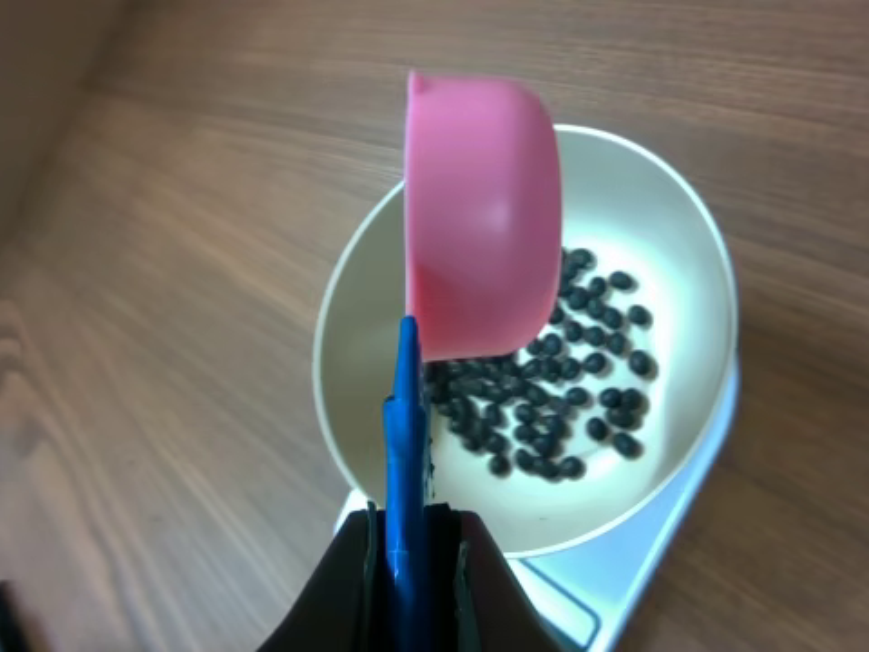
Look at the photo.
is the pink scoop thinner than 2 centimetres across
No.
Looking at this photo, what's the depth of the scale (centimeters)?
25.1
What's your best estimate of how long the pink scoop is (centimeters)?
6.4
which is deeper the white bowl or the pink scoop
white bowl
